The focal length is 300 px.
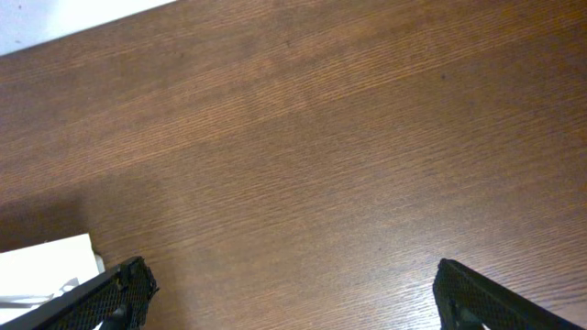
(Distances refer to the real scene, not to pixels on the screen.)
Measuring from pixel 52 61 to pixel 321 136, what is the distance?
0.300 meters

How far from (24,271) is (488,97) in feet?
1.539

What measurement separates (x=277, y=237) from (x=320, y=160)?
90 millimetres

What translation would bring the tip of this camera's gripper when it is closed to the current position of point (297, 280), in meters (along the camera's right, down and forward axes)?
(0.007, 0.084, 0.208)

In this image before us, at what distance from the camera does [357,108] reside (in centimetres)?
30.4

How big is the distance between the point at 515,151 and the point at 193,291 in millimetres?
357

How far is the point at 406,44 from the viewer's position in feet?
0.996

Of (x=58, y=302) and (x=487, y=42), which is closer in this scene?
(x=58, y=302)

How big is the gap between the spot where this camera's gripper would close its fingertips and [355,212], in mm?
217

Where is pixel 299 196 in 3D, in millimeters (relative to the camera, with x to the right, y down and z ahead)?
(9, 33, 304)

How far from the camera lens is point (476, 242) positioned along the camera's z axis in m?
0.295

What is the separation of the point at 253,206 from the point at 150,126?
0.452ft

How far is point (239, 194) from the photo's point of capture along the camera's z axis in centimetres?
30.7

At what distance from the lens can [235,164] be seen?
308 mm

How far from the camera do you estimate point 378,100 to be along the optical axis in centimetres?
30.3

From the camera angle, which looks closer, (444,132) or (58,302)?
(58,302)

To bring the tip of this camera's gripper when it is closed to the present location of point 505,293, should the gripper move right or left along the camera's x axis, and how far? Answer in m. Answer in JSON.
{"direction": "right", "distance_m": 0.050}

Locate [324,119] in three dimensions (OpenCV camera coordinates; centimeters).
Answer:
(3.4, -4.5, 30.5)

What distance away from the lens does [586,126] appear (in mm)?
294

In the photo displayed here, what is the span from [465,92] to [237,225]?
26.9 centimetres

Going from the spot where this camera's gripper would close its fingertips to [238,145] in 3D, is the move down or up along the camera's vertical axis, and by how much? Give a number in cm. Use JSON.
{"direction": "up", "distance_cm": 5.4}

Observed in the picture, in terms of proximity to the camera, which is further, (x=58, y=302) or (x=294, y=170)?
(x=294, y=170)

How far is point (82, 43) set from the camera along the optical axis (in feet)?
1.040

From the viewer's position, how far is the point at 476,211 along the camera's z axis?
0.296 metres

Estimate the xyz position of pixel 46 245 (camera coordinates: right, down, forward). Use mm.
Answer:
(-215, 72, 259)
